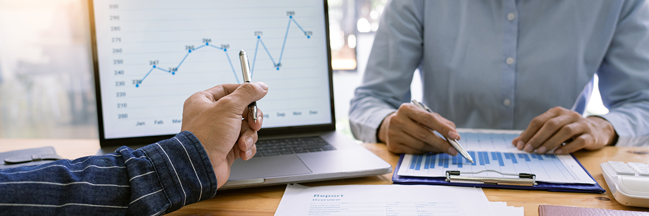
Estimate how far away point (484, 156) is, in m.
0.642
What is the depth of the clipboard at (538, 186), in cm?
54.6
